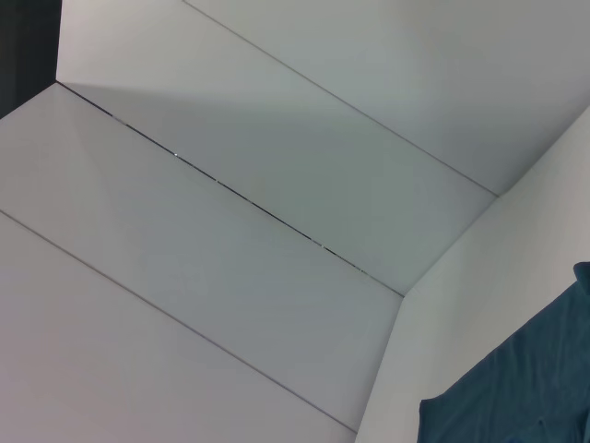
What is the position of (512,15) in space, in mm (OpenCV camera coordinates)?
(381, -377, 1017)

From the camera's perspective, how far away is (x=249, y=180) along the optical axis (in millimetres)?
1415

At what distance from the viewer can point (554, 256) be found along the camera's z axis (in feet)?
2.54

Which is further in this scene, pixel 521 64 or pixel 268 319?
pixel 268 319

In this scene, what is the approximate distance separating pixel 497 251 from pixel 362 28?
1.655 feet

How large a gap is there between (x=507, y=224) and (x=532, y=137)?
21.8cm

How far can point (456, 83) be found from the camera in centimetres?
112.3

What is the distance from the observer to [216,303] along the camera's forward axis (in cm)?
124.4

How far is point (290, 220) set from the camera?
144.8 centimetres

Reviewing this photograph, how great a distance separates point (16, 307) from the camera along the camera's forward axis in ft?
3.49

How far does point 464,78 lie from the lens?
1.11m

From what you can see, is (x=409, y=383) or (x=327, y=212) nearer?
(x=409, y=383)

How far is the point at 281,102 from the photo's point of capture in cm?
126.5

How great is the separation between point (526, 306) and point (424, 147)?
0.54 metres

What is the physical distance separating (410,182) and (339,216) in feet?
0.68

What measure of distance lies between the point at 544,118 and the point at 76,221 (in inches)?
39.06

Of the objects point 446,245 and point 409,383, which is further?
point 446,245

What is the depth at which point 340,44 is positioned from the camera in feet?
3.76

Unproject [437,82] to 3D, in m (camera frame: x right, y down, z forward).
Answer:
(0.276, -0.286, 1.134)

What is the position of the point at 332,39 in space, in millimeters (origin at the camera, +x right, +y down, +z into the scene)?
(64, -378, 1144)

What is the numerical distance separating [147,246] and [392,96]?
2.058 feet
